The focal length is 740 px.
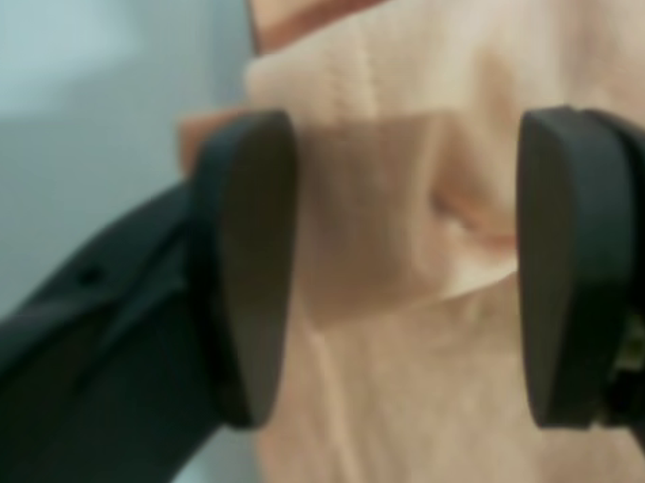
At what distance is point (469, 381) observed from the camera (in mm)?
163

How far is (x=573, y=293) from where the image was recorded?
80 millimetres

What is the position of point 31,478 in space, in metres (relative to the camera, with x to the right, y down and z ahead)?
(-0.025, 0.021, 0.071)

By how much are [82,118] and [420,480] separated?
0.119m

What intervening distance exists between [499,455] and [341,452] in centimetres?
3.6

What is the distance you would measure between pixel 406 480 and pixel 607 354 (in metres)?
0.098

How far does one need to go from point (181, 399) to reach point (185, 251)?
0.018 meters

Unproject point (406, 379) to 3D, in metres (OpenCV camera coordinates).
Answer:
(0.019, 0.030, 0.164)

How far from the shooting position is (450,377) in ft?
0.536

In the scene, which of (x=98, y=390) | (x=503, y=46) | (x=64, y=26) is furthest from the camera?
(x=64, y=26)

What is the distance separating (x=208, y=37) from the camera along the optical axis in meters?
0.175

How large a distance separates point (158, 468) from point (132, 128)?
11.2cm

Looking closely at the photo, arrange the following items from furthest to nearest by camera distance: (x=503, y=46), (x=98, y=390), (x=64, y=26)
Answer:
(x=64, y=26) > (x=503, y=46) > (x=98, y=390)

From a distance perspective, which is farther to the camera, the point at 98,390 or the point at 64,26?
the point at 64,26

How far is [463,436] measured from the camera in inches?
6.59

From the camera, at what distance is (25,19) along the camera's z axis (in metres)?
0.188

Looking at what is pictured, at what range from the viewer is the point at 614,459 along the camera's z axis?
0.530 feet

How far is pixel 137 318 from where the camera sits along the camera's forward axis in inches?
3.23

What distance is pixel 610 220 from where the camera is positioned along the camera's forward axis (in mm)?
79

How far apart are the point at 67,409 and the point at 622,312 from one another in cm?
5.8

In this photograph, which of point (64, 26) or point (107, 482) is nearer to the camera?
point (107, 482)

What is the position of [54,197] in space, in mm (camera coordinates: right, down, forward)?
(-65, -11, 195)
